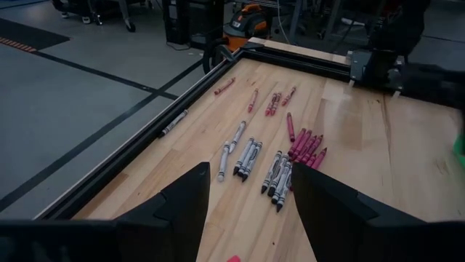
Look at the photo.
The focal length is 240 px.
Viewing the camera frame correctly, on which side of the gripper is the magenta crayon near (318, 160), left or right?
right
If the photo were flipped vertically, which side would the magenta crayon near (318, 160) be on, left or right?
right
